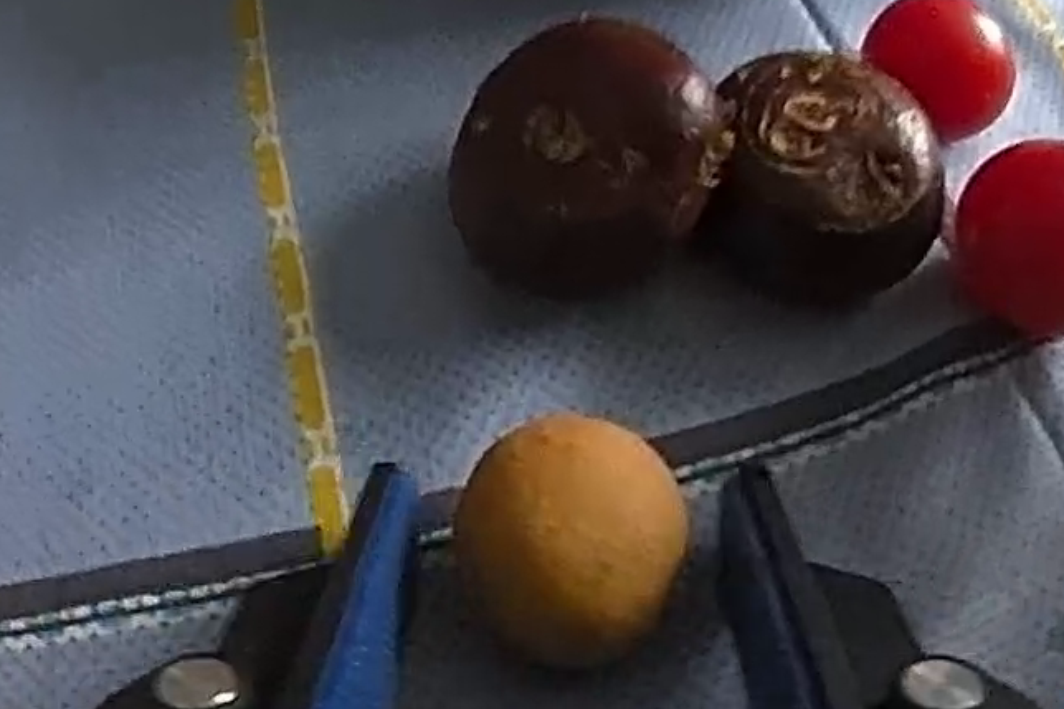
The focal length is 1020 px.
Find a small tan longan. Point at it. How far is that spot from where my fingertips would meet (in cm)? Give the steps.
Where the fingertips would meet: at (564, 510), depth ≈ 13.1 cm
Small tan longan: at (565, 524), depth ≈ 10.7 cm
Ahead = object depth - fingertip depth = 10.7 - 13.1 = -2.4 cm
Right of the fingertips ≈ 0.0 cm
Down from the fingertips ≈ -0.5 cm
Total distance = √(ahead² + right² + down²) = √((-2.4)² + 0.0² + (-0.5)²) = 2.5 cm
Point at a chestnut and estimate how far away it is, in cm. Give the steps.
Position in the image: (593, 144)
Edge pixels: (530, 290), (642, 27)
Apparent size = √((642 - 530)² + (290 - 27)²) = 286 px
Real size ≈ 4.2 cm
Distance = focal length · real size / apparent size = 1020 · 4.2 / 286 = 15.0 cm
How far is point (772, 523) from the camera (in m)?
0.106
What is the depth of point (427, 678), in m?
0.118
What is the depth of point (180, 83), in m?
0.179
